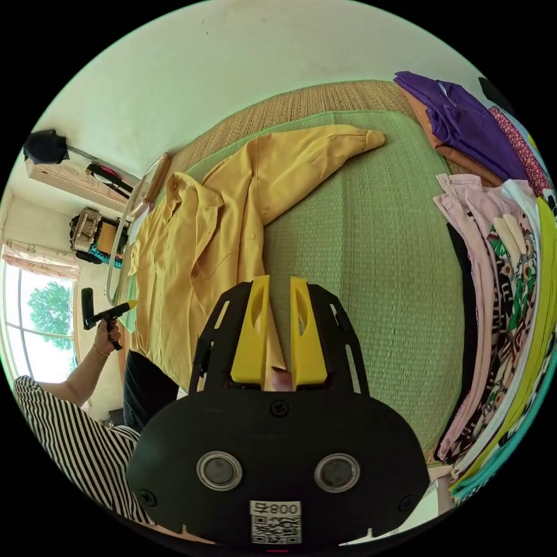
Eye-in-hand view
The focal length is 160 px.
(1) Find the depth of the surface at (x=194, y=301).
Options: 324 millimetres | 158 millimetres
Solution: 324 millimetres
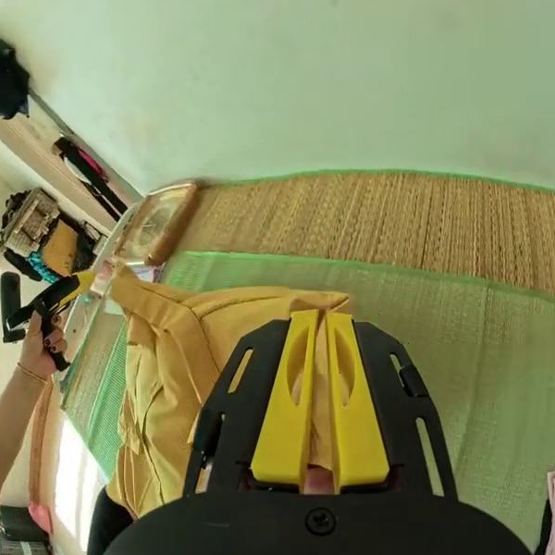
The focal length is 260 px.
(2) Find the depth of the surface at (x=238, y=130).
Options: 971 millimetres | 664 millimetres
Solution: 664 millimetres
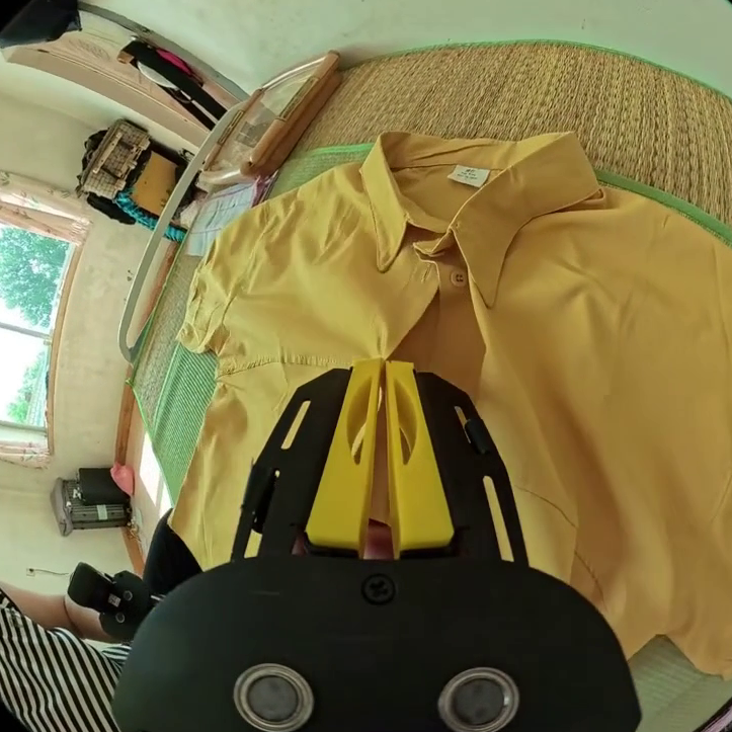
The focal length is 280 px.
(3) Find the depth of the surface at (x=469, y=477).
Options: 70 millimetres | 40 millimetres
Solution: 70 millimetres
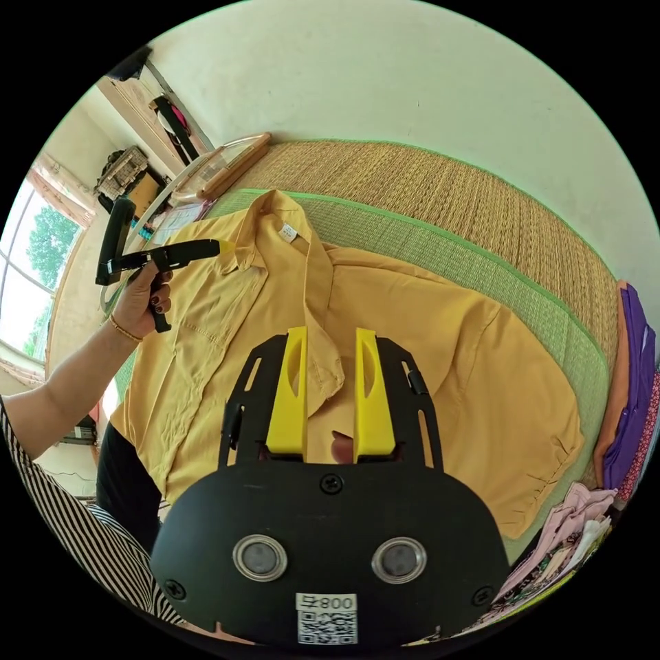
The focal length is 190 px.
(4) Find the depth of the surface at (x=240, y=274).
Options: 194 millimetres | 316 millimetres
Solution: 316 millimetres
